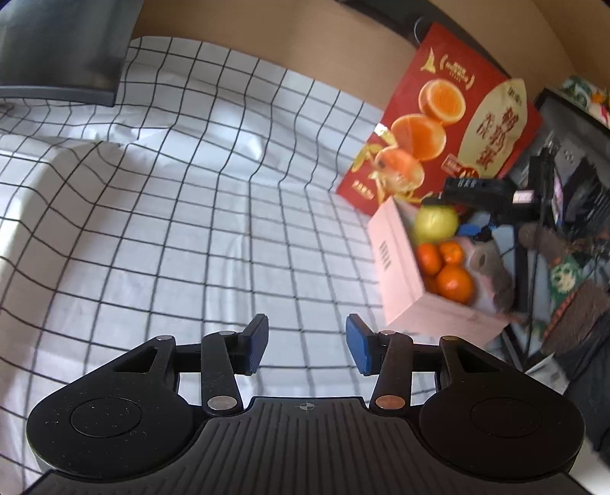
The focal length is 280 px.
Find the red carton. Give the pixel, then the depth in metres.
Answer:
[442,126], 0.370 metres

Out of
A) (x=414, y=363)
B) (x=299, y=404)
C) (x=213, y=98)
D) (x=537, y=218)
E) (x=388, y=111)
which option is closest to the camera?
(x=299, y=404)

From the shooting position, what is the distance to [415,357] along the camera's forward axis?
89mm

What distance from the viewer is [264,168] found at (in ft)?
1.31

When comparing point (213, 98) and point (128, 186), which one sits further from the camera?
point (213, 98)

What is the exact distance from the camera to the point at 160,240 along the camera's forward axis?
26.7 centimetres

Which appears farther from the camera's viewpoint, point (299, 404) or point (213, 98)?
point (213, 98)

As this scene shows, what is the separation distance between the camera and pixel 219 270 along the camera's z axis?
0.906ft

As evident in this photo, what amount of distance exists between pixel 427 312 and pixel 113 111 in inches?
19.65

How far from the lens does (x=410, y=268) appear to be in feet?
1.04

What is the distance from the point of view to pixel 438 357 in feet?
0.28

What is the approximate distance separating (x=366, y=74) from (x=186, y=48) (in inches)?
11.25

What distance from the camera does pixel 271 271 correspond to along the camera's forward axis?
30.5 centimetres

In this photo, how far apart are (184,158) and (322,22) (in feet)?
0.95

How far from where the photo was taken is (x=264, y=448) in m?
0.05

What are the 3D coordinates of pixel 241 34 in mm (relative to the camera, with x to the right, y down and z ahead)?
(-93, -320, 323)

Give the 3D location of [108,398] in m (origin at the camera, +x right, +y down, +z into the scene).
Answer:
(-0.049, 0.037, 0.052)

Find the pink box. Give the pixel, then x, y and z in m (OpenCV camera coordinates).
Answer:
[396, 262], at (0.114, 0.014, 0.346)

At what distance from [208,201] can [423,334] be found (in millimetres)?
324
